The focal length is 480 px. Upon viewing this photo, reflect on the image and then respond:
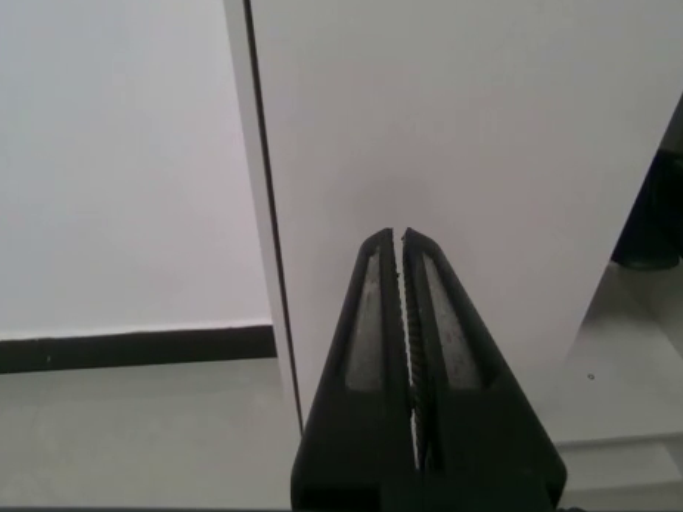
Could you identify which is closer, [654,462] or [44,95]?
[44,95]

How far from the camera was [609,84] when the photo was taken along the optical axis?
0.780 ft

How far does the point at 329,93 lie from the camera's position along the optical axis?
229 mm

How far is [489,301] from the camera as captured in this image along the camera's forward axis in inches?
12.88

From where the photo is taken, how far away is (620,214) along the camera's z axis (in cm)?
29.0

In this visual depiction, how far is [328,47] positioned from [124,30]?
12.31 inches

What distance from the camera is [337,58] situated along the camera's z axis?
219mm

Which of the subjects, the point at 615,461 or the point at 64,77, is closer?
the point at 64,77

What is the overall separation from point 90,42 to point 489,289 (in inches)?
16.11

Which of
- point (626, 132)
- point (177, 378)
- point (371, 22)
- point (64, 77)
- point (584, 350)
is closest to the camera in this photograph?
point (371, 22)

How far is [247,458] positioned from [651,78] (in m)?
0.566

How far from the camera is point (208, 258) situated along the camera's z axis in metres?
0.600

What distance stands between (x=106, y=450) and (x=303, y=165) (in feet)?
1.770

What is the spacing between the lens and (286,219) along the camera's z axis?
270mm

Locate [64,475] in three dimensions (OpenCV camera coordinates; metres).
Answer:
(-0.335, 0.267, 0.593)

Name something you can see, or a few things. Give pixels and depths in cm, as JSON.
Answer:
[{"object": "floor", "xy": [109, 419], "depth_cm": 64.3}]

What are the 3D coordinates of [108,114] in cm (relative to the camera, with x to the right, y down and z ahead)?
(-22.9, -13.9, 48.6)

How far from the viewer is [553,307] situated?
0.337 m
